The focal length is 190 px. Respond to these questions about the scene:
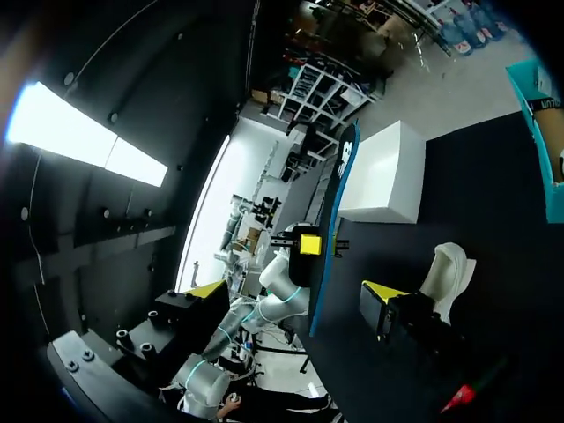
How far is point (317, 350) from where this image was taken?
0.658 metres

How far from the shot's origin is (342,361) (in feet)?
1.629

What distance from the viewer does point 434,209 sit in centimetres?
42.0

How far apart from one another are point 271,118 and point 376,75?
3.118 metres

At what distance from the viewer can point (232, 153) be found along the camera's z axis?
458.9 cm

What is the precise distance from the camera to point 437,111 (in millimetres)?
1227

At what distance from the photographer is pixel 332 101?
3641mm

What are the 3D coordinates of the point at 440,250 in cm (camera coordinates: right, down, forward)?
(27.9, 6.5, 27.2)

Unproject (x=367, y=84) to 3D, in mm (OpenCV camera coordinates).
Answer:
(1221, -2255, 2377)

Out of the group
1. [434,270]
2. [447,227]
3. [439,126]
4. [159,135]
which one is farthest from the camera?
[159,135]

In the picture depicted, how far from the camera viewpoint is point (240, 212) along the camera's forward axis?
1599 mm

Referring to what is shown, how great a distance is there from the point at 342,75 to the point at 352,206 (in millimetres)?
3079

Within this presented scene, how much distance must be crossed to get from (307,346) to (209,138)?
510.8cm

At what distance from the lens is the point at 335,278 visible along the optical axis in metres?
0.793

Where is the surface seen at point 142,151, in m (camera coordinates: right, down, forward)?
(-1.507, -0.649, 1.275)

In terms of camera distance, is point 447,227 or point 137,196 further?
point 137,196

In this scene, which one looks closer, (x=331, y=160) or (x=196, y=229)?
(x=331, y=160)

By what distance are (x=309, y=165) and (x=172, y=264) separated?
15.169ft

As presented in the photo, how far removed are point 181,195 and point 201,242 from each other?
1.390m

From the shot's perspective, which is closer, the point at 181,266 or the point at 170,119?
the point at 170,119

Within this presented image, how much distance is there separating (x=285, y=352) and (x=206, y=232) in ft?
12.304

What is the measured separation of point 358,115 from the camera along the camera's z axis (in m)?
3.187

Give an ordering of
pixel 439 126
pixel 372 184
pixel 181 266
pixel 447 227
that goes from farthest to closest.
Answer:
pixel 181 266, pixel 439 126, pixel 372 184, pixel 447 227
